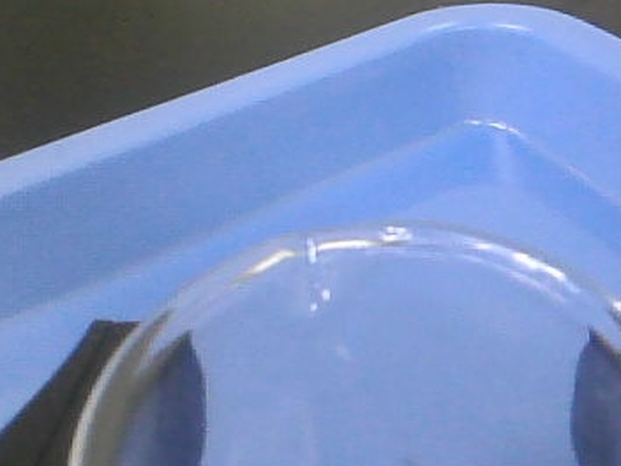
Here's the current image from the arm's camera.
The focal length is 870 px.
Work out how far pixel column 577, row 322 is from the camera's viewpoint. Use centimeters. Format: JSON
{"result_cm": 10.6}
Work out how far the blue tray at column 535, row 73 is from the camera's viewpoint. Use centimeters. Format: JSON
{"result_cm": 23.6}
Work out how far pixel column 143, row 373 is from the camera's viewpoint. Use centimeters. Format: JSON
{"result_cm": 10.0}
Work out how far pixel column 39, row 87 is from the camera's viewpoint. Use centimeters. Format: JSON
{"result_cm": 32.9}
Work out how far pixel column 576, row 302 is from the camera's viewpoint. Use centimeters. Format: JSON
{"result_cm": 10.6}
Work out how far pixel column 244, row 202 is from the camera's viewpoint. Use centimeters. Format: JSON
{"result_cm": 22.7}
